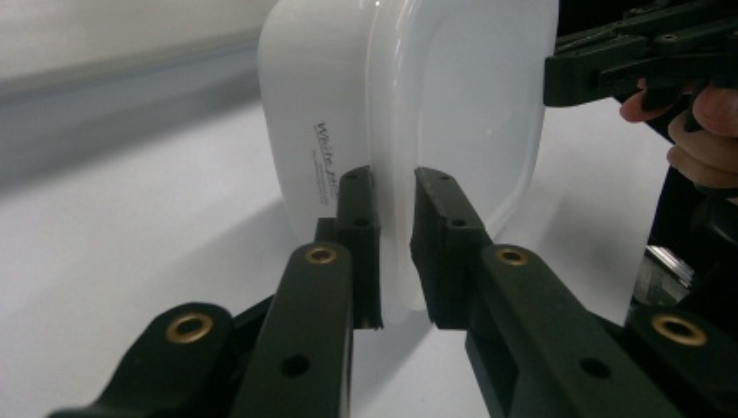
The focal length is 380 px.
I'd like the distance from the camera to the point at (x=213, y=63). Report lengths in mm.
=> 229 mm.
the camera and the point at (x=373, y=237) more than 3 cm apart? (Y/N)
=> Y
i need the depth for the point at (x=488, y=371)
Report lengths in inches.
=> I'd say 2.9 in.
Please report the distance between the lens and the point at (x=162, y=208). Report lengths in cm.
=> 16.9 cm, roughly.
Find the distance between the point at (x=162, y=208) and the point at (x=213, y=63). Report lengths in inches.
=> Close to 4.2 in.
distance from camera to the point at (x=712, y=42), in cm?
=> Approximately 15.1 cm.
